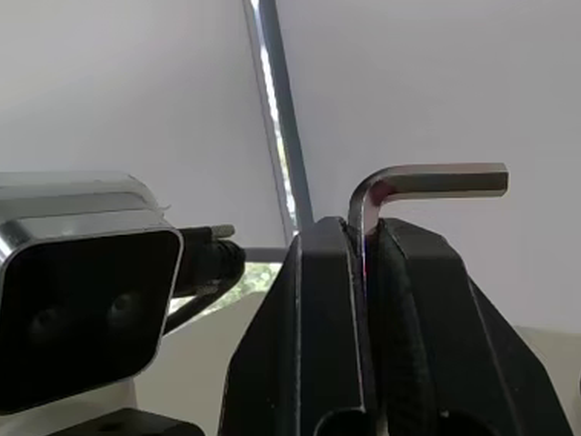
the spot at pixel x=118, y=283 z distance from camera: 13.2 centimetres
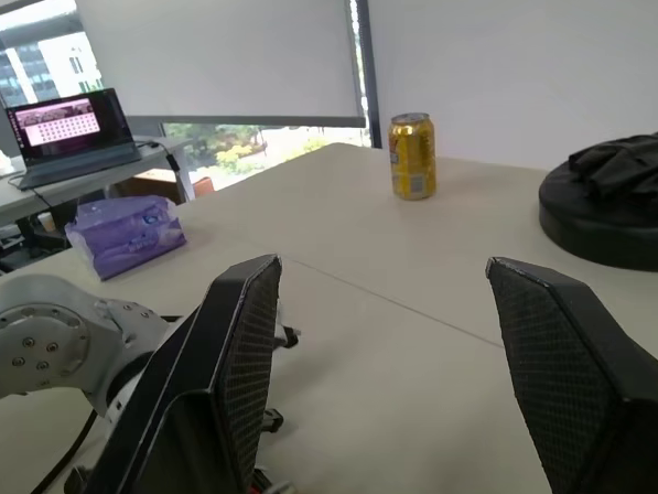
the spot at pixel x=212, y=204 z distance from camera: 72.8 centimetres
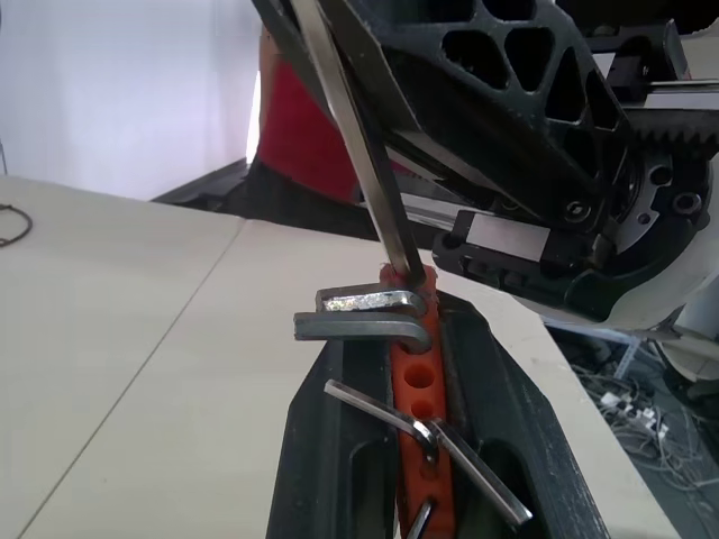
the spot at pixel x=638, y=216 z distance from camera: 9.8 centimetres
